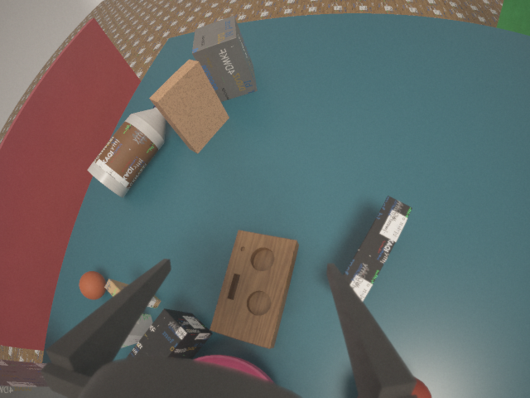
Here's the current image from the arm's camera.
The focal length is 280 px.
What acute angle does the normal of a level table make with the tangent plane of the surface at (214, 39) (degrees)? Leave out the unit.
89

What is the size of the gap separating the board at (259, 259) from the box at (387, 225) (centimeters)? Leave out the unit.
4.6

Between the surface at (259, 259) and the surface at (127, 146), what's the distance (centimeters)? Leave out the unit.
22.8

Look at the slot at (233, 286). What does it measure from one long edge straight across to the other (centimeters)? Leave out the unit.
0.7

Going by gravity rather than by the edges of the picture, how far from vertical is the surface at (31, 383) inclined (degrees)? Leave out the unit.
0

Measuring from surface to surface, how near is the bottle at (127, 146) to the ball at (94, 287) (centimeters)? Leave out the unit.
10.7

